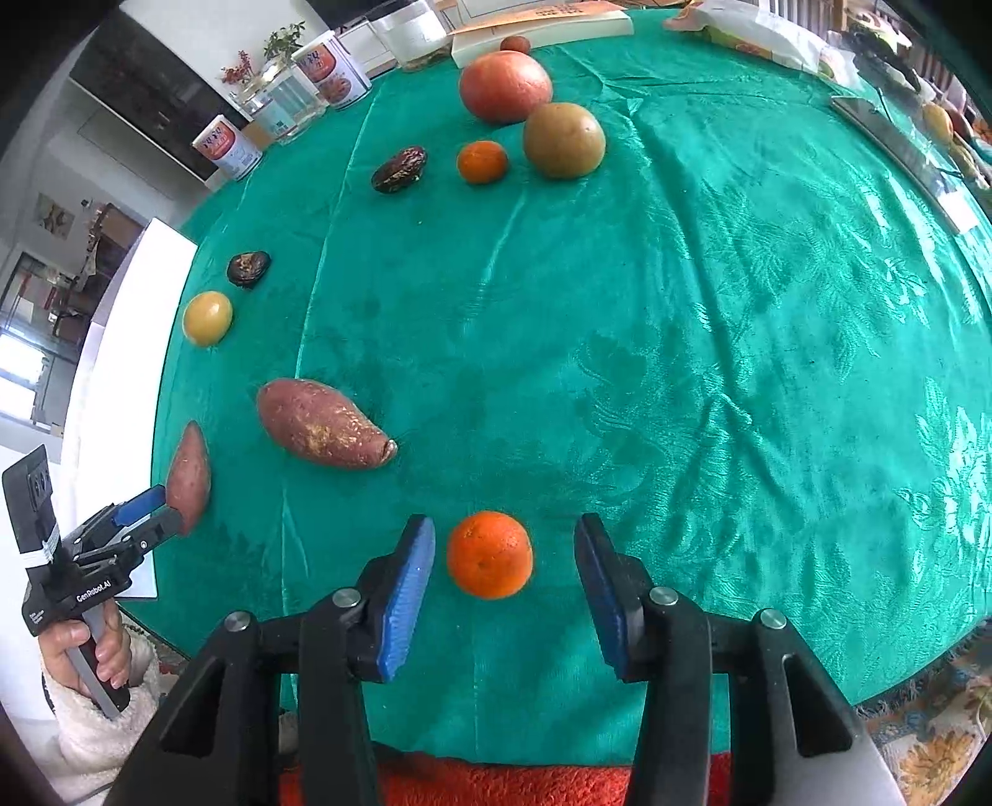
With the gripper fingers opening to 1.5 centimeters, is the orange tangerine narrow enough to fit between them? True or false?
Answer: False
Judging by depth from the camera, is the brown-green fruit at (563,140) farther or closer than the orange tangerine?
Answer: Farther
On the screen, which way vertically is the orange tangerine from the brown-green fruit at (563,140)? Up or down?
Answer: Down
